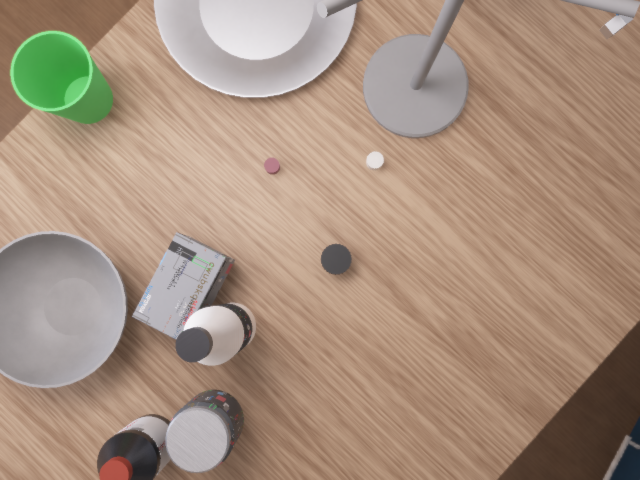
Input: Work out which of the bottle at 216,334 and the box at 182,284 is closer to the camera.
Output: bottle
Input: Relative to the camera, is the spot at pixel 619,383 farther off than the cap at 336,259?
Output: yes
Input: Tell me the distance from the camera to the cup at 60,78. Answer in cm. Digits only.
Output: 76.2
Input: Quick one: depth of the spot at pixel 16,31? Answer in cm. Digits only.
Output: 145.7
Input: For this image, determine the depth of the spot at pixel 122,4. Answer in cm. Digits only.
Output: 146.0
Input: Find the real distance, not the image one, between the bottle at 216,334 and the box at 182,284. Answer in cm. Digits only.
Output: 13.9
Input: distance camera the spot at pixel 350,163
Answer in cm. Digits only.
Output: 77.8
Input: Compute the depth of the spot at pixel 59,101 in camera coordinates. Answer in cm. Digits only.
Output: 76.9
